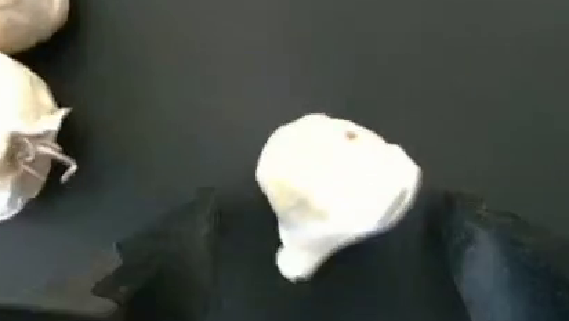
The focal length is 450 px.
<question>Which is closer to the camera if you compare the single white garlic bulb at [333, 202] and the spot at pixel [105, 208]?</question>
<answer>the single white garlic bulb at [333, 202]</answer>
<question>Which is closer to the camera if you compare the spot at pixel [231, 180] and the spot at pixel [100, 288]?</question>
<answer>the spot at pixel [100, 288]</answer>
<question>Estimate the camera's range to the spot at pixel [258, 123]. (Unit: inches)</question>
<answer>4.8 inches</answer>
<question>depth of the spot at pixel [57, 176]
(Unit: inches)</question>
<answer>4.7 inches</answer>
